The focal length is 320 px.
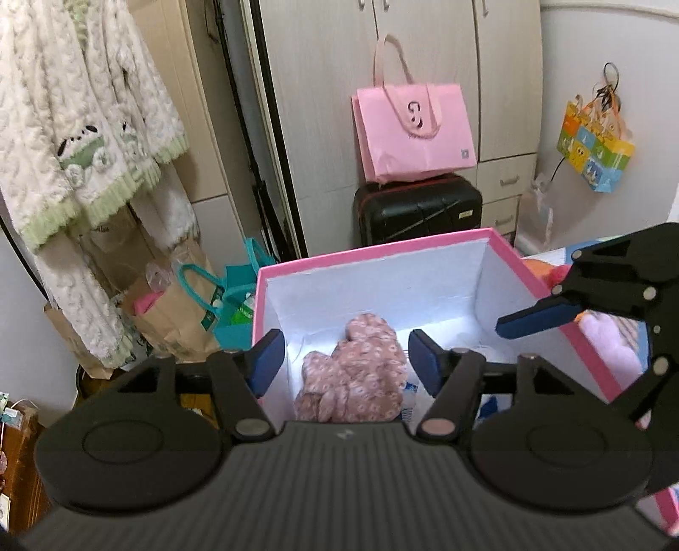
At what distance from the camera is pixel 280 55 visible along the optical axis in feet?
2.30

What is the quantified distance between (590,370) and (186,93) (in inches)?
41.35

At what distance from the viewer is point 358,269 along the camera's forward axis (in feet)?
0.86

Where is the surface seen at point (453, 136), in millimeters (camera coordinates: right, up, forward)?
(314, 356, 815)

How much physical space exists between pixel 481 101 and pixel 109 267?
4.792ft

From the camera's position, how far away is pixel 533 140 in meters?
1.06

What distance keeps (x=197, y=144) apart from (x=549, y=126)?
131.0 cm

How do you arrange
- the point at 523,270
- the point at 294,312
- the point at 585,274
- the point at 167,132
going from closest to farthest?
the point at 585,274 < the point at 523,270 < the point at 294,312 < the point at 167,132

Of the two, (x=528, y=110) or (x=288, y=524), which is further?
(x=528, y=110)

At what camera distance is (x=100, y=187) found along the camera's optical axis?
1.584ft

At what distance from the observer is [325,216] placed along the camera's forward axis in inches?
39.85

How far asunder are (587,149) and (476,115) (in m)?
0.41

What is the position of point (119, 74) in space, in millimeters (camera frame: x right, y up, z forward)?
(-551, 462, 531)

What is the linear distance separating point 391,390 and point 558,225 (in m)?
1.30

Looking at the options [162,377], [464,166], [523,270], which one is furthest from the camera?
[464,166]

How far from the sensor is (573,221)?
1026mm

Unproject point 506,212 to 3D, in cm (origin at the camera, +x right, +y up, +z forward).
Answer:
(71.2, 21.4, 124.1)

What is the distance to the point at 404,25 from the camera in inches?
28.24

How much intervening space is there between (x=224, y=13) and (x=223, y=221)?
2.482 ft

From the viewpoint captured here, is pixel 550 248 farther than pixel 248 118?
Yes

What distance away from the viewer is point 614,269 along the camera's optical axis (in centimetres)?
12.5

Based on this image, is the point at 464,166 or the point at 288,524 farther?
the point at 464,166

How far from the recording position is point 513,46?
809mm
